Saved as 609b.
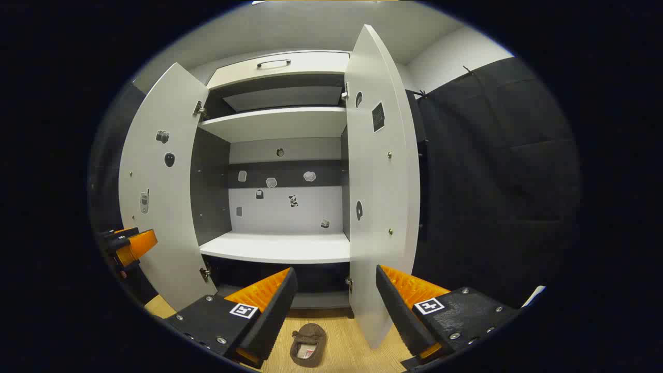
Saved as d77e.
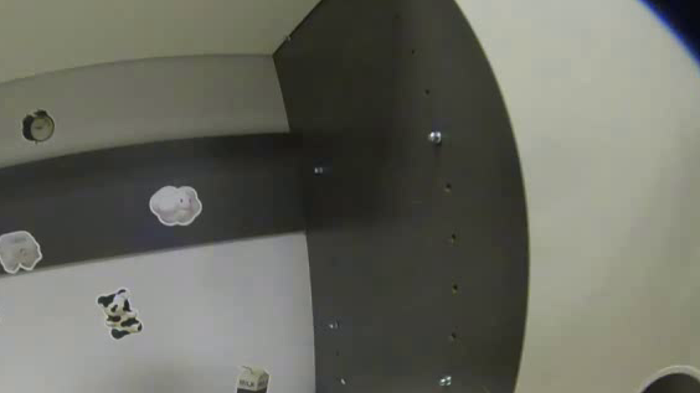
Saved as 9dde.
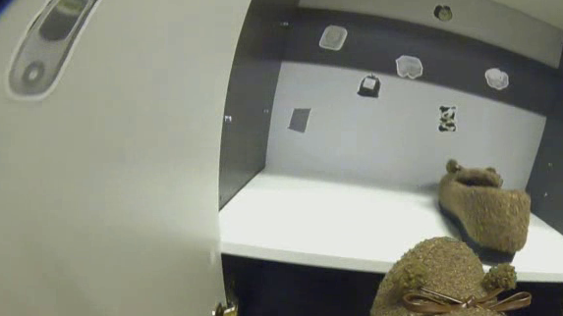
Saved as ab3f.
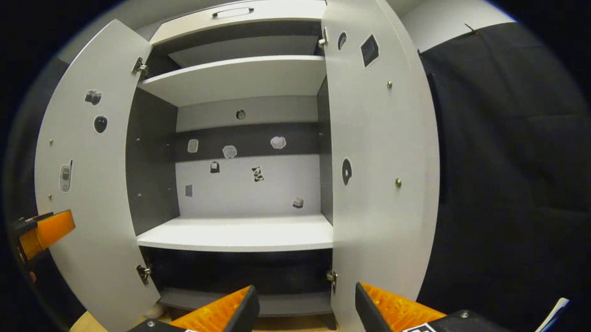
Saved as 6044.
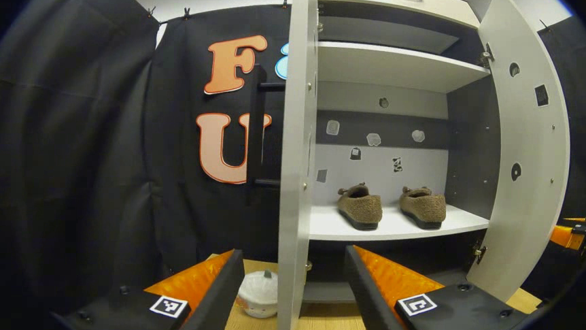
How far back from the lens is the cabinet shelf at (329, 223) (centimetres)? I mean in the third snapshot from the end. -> Roughly 35.1 cm.
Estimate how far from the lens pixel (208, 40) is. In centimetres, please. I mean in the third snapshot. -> Roughly 20.9 cm.
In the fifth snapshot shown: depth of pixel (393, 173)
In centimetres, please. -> Roughly 68.1 cm.
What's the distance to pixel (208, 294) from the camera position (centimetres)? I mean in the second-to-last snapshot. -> Roughly 40.7 cm.
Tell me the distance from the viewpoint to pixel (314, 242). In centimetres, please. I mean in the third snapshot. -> Roughly 29.9 cm.
